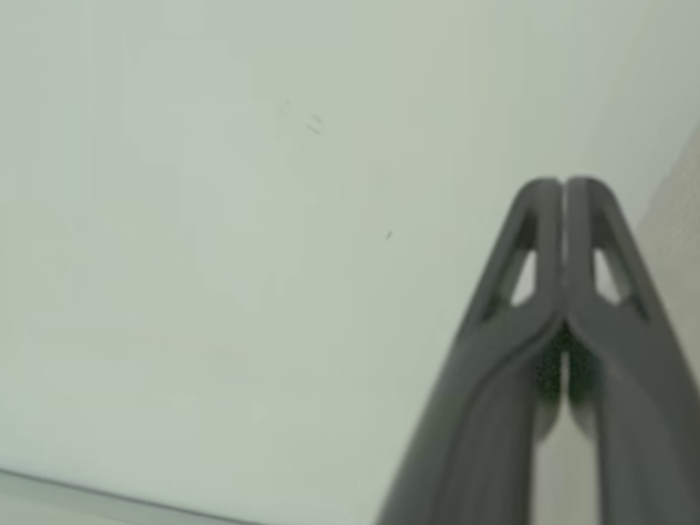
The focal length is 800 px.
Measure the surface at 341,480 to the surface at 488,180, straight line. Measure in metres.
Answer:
0.531 metres
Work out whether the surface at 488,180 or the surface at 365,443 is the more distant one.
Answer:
the surface at 365,443
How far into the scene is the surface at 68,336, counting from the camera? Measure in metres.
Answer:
1.004 metres
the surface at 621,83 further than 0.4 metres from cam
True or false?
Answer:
true
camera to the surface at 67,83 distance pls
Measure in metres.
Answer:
0.762 metres
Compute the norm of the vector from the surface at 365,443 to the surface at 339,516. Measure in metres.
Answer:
0.170 metres
